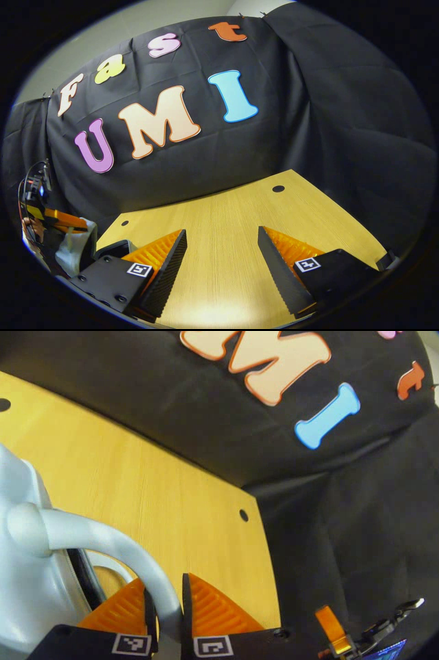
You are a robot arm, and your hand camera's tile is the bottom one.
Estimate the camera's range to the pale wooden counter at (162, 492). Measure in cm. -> About 55.7 cm
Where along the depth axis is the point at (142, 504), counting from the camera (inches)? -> About 19.1 in
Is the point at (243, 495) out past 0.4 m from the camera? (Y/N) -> Y
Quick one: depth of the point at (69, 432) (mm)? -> About 401 mm
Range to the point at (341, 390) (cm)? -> About 53.9 cm
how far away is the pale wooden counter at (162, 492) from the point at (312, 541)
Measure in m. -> About 0.708 m
